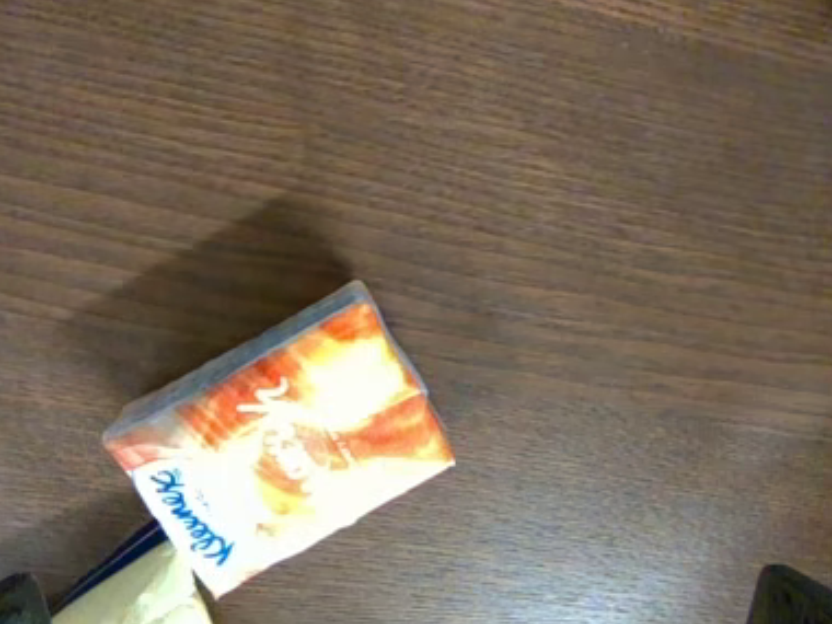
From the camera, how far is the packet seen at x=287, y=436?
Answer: approx. 0.173 m
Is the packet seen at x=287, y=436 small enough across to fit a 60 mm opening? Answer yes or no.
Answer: no
